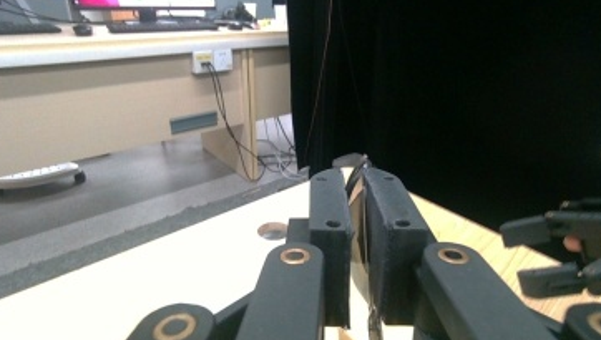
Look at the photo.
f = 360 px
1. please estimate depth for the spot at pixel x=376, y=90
156 centimetres.
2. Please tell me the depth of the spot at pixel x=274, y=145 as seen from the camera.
223 centimetres.
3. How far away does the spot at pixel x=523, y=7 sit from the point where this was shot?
102 centimetres.
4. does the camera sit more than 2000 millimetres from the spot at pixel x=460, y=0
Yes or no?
No.
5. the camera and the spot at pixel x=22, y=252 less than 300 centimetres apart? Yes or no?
Yes.
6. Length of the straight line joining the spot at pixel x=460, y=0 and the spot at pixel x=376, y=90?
49 centimetres.
